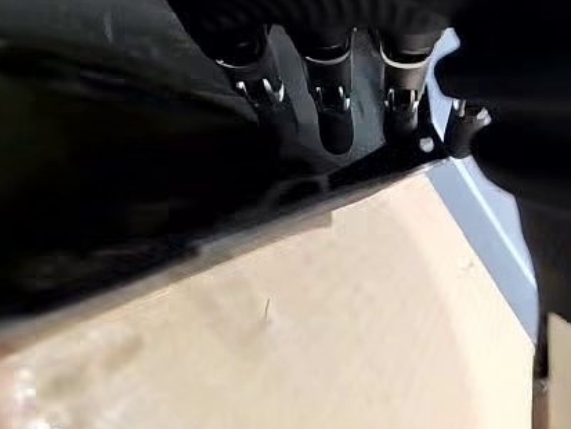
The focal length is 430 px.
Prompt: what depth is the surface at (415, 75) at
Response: Close to 128 mm.

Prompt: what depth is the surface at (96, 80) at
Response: Close to 133 mm.

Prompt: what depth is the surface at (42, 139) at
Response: Close to 119 mm.

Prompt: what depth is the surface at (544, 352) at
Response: Close to 65 mm.

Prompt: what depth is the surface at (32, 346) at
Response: Close to 94 mm.

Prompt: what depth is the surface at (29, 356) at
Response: Close to 93 mm.

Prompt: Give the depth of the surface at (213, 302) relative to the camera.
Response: 119 mm from the camera.

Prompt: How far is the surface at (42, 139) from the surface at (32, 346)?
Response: Just about 52 mm.

